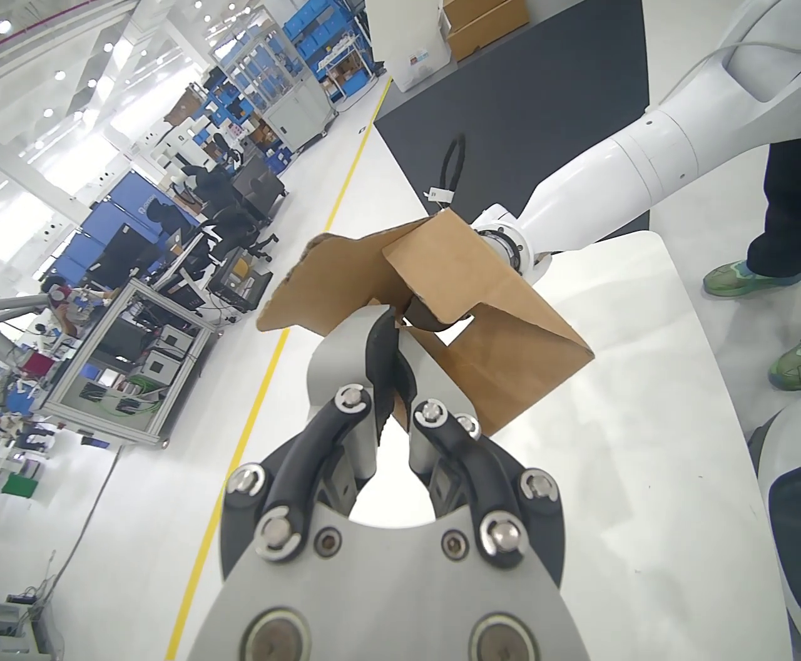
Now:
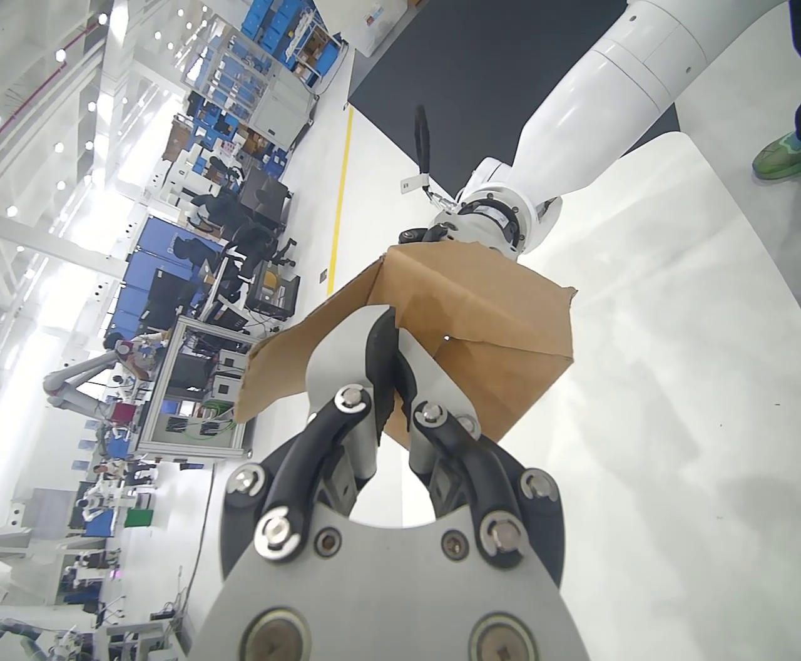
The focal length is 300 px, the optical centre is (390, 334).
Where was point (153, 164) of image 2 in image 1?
[152, 122]
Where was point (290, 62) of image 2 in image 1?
[320, 73]
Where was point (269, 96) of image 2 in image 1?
[291, 96]
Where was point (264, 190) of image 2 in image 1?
[260, 181]
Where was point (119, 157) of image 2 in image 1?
[119, 104]
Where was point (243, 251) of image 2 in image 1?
[221, 232]
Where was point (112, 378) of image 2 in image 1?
[34, 325]
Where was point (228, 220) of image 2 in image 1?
[214, 197]
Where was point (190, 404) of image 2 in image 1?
[113, 374]
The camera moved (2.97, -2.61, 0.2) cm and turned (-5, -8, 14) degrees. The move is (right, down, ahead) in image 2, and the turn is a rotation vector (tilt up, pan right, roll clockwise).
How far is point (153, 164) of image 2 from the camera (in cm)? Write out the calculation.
In image 1: (152, 122)
Lens distortion: too large to triangulate
Depth by eye: about 621.2 cm
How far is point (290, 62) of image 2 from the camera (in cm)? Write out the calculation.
In image 1: (320, 73)
Lens distortion: too large to triangulate
Depth by eye: about 534.6 cm
